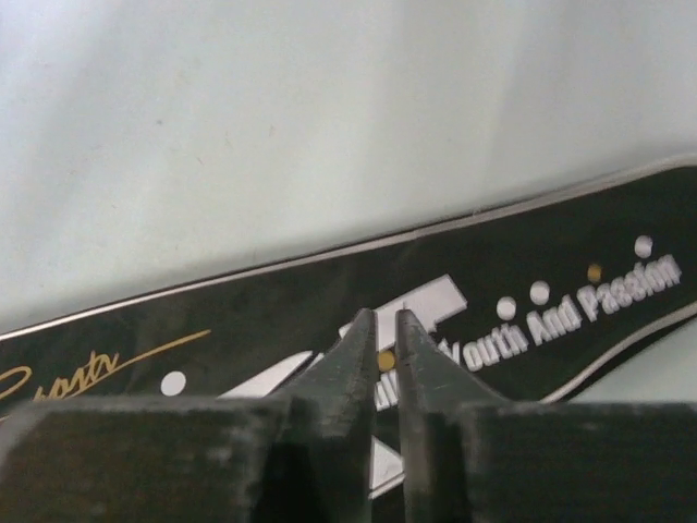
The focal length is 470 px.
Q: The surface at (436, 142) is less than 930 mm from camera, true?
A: yes
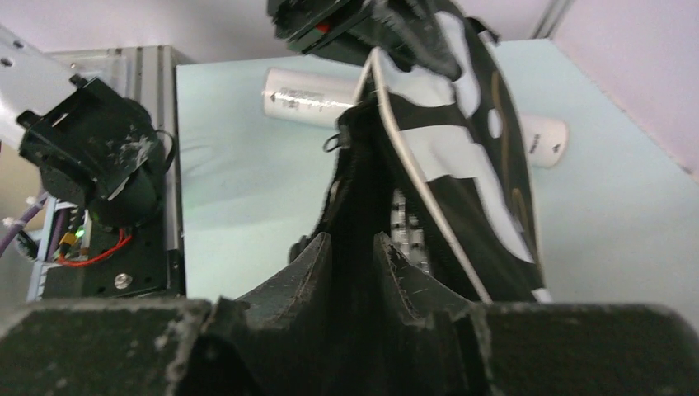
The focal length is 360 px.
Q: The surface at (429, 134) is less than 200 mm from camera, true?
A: yes
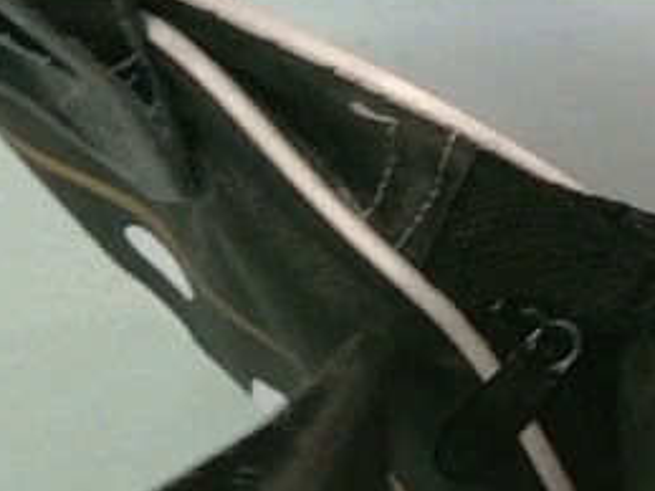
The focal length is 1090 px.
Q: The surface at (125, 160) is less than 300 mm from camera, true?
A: yes
